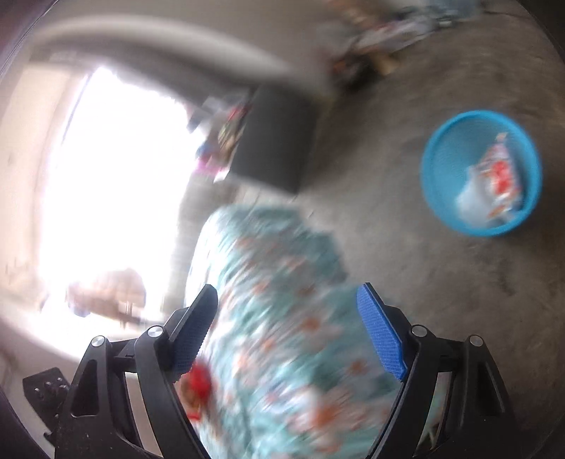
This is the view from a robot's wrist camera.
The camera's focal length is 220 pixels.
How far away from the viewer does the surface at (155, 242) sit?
211.0cm.
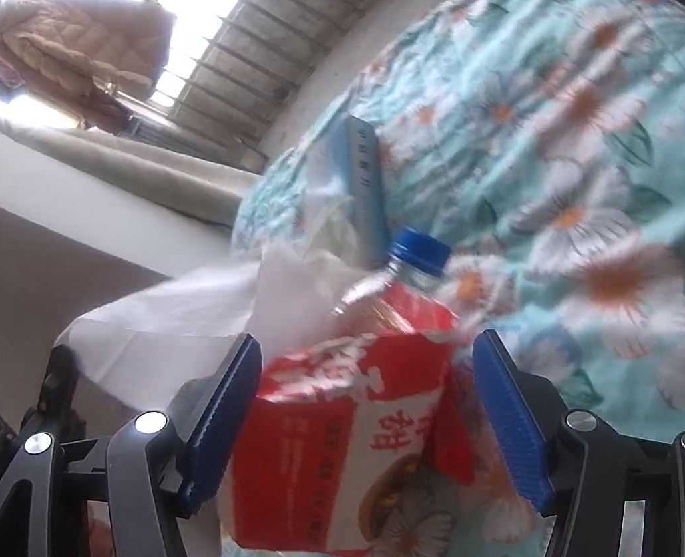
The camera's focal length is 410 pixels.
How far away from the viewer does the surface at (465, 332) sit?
23.7cm.
